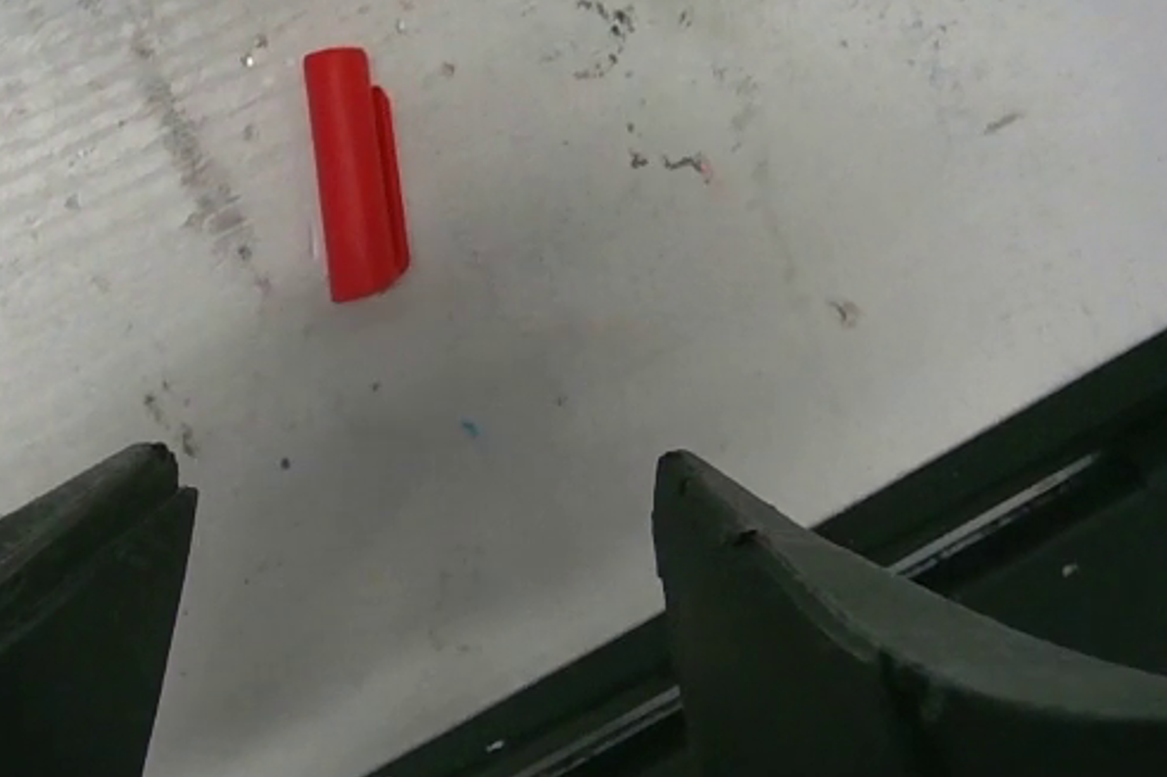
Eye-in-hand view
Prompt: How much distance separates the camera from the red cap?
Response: That's 17.2 centimetres.

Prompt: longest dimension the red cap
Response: I make the red cap about 4.1 centimetres.

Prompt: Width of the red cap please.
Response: Probably around 1.5 centimetres.

